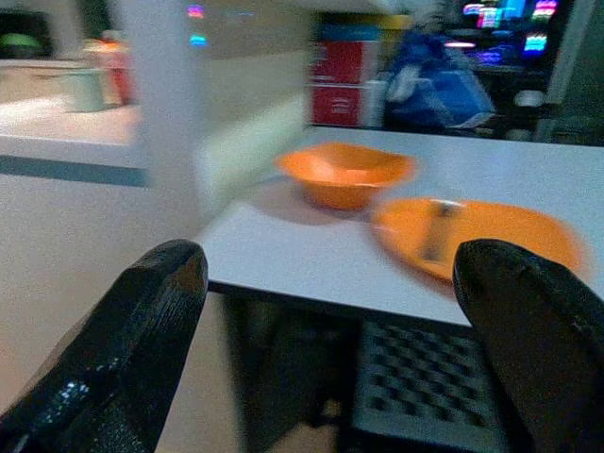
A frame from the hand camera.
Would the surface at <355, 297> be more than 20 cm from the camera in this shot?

Yes

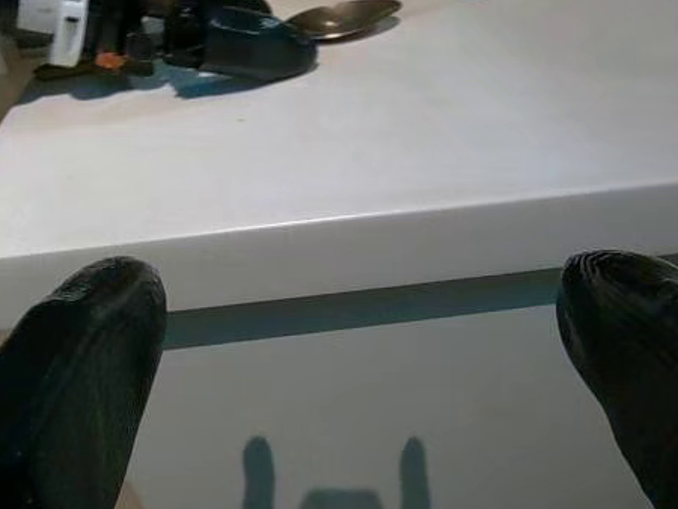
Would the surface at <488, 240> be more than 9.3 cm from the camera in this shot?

Yes

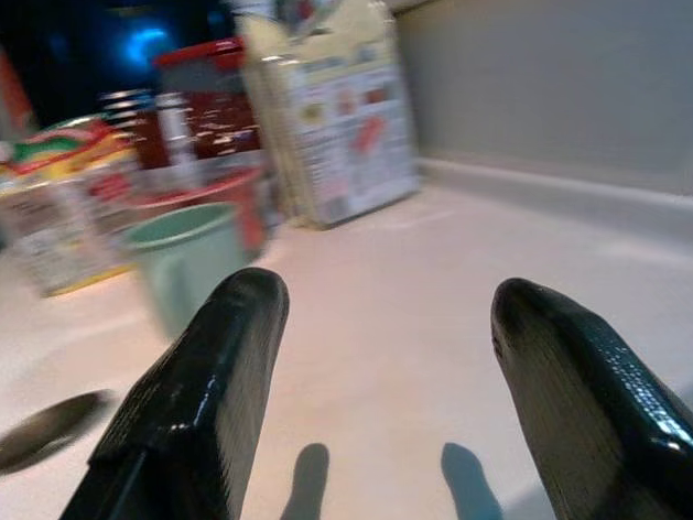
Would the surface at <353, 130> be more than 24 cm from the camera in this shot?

Yes

